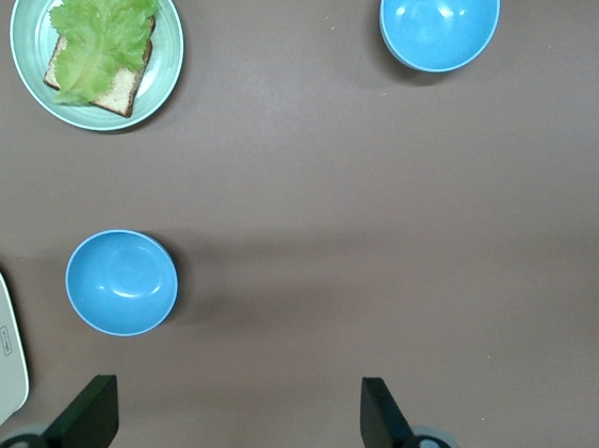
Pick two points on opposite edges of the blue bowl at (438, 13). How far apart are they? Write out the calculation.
Actual size ≈ 12.9 cm
Edge pixels: (381, 21), (497, 21)
Size in the image = 497 - 381 = 116 px
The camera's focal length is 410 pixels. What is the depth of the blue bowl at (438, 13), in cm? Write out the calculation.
Distance = focal length * actual size / size in the image = 410 * 12.9 / 116 = 45.6 cm
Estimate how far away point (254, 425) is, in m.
0.598
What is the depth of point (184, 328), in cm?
56.9
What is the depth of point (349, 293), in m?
0.564
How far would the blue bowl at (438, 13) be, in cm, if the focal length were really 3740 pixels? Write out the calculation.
Distance = focal length * actual size / size in the image = 3740 * 12.9 / 116 = 415.9 cm
